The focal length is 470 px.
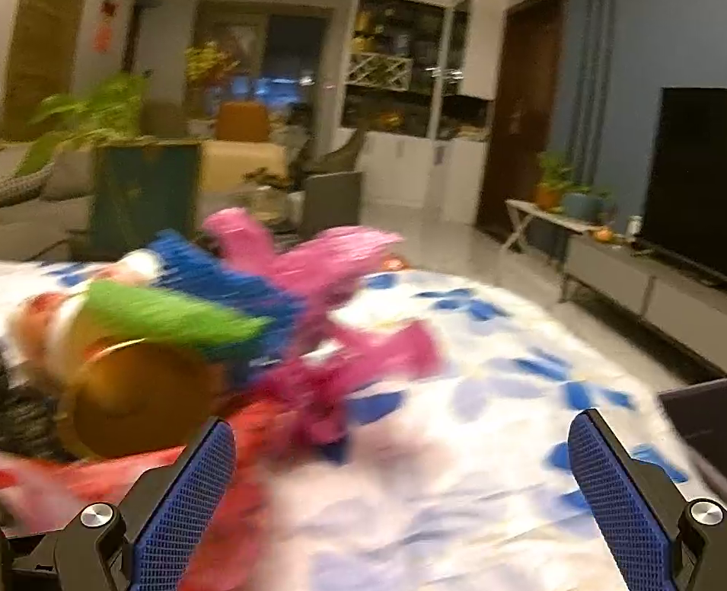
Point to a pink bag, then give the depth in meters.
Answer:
[317, 267], 0.254 meters

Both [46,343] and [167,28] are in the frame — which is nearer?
[46,343]

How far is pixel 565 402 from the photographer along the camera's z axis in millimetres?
282

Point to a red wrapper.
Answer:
(104, 483)

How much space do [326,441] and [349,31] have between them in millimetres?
4972

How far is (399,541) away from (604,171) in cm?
284.5

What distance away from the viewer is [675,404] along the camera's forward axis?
0.35 metres

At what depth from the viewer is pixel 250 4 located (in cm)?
415.3

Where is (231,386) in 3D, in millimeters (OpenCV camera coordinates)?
(-67, 45, 224)

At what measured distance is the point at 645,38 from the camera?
1.99m

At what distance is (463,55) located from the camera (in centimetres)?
395.1

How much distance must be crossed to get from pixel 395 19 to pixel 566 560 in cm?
514.9

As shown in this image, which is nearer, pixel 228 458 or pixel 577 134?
pixel 228 458

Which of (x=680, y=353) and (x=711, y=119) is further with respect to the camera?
(x=680, y=353)

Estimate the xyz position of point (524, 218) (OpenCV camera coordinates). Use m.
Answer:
(1.133, -0.554, 3.130)

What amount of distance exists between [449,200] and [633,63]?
242.4 centimetres

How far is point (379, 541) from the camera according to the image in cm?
19.1

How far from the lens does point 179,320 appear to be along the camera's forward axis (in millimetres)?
215

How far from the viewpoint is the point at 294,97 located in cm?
457.4
